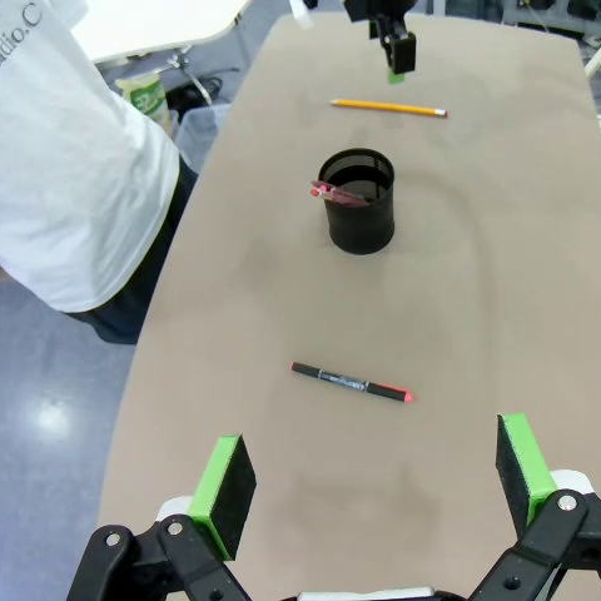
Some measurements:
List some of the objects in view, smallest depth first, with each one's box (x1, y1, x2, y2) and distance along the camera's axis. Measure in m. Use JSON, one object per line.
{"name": "red pen", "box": [311, 180, 368, 207], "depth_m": 0.453}
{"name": "black and red marker", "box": [290, 362, 413, 403], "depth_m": 0.471}
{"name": "black mesh pen holder", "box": [319, 148, 394, 254], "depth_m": 0.513}
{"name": "white table", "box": [71, 0, 249, 63], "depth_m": 0.856}
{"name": "green and white bag", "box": [115, 73, 173, 134], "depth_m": 1.503}
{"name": "clear plastic bin", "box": [175, 104, 230, 173], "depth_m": 1.848}

